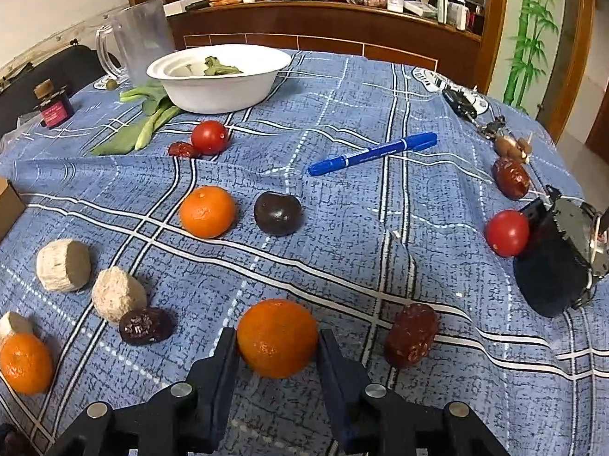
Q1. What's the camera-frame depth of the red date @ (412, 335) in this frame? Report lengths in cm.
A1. 10.8

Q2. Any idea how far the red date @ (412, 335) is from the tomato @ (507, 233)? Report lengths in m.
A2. 0.101

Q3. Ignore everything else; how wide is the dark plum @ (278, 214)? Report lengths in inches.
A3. 1.1

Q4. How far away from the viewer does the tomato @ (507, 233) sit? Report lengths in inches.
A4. 5.2

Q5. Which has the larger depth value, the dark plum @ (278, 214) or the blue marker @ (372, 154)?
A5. blue marker

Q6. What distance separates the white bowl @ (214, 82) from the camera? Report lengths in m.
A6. 0.210

